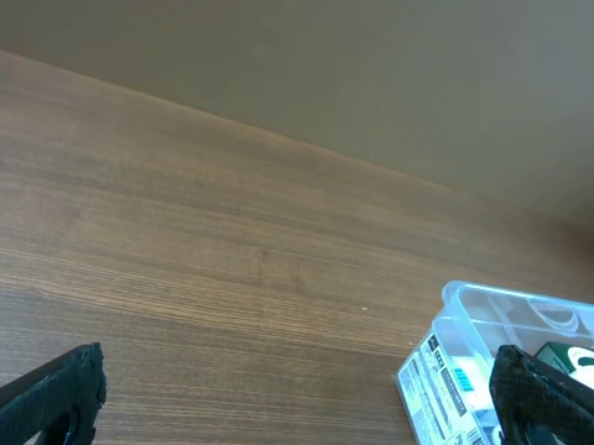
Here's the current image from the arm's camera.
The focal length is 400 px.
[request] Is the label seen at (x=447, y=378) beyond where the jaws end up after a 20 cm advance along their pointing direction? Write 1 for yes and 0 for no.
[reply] 0
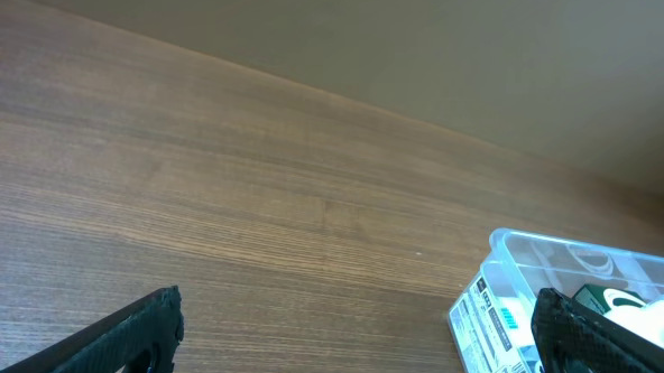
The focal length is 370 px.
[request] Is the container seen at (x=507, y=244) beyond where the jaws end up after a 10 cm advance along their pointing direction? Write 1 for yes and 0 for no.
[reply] 1
